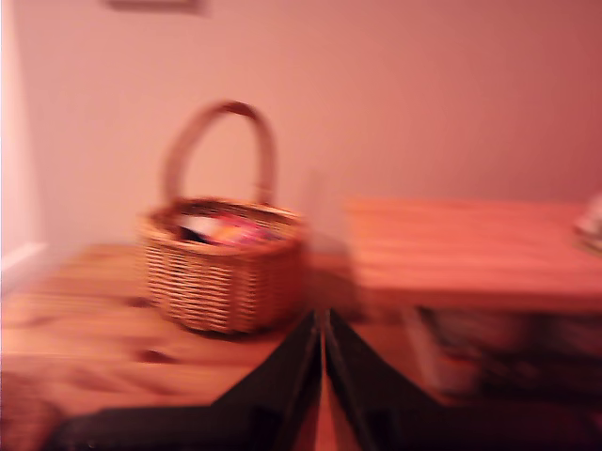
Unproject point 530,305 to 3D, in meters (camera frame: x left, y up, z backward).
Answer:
(-0.160, -0.053, -0.313)

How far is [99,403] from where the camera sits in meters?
0.382

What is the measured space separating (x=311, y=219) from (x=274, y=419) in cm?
71.0

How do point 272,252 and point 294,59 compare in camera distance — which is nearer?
point 272,252

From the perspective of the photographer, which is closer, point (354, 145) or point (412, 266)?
point (412, 266)

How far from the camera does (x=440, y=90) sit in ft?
2.275

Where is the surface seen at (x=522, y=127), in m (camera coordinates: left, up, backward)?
(-0.352, 0.179, -0.715)

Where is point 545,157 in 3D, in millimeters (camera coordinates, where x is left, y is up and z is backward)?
(-400, 132, -734)

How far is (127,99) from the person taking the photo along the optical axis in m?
0.693

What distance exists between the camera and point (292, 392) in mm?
84

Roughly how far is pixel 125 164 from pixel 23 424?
1.557 feet

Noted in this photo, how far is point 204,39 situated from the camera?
2.170 feet

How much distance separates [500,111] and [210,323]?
57.1cm

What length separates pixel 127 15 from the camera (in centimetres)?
64.8

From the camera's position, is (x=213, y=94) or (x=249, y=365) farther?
(x=213, y=94)

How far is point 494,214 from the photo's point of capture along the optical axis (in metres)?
0.454

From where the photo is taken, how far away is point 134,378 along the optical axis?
0.414 meters

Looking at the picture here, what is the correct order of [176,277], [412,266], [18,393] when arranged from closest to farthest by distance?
1. [412,266]
2. [18,393]
3. [176,277]

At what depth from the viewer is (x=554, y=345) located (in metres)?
0.435

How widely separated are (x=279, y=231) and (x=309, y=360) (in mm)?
449

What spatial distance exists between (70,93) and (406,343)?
2.109 feet

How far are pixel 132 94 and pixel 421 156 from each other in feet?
1.607

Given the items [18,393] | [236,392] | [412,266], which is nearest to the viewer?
[236,392]
